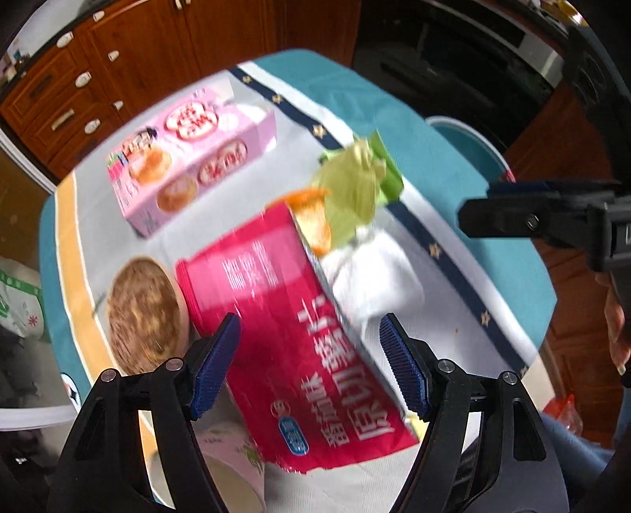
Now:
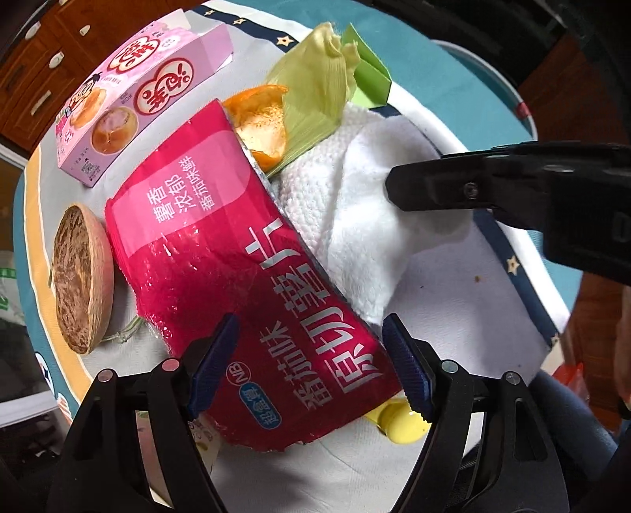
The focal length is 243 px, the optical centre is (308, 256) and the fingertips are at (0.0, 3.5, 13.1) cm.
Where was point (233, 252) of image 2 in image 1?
[288, 318]
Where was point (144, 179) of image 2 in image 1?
[221, 253]
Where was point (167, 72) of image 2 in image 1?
[227, 150]
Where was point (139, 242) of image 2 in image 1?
[213, 301]
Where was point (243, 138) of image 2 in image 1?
[303, 234]
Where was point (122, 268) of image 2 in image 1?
[194, 318]
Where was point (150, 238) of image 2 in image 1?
[224, 299]
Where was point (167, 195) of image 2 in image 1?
[240, 268]
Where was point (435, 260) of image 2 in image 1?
[423, 318]
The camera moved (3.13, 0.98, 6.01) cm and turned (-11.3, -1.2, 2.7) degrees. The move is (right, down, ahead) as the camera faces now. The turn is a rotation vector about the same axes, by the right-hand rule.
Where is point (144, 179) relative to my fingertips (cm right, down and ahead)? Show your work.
Match in image 1: (221, 253)
Lens distortion: too large to triangulate
Depth by eye ≈ 11.3 cm
Right of the camera ≈ -9.6 cm
Down from the camera ≈ -4.5 cm
From the fingertips = (right, down, depth) - fingertips = (-9.6, -4.5, 11.3) - (0.0, 3.5, 13.1) = (-9.6, -8.0, -1.8) cm
Between the fingers? no
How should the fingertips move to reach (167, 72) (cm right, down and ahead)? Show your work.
Match in image 1: (227, 150)
Lens distortion: too large to triangulate
Depth by eye ≈ 12.1 cm
Right of the camera ≈ -10.9 cm
Down from the camera ≈ -14.2 cm
From the fingertips = (right, down, depth) - fingertips = (-10.9, -14.2, 12.1) - (0.0, 3.5, 13.1) = (-10.9, -17.7, -1.0) cm
Between the fingers? no
